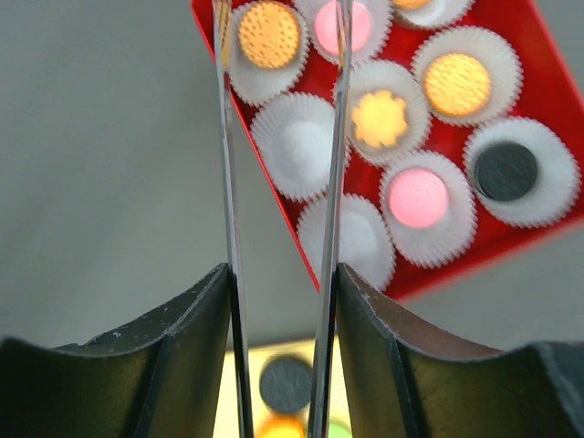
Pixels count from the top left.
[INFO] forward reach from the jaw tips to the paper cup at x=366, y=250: 7 cm
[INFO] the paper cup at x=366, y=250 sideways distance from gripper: Right 6 cm
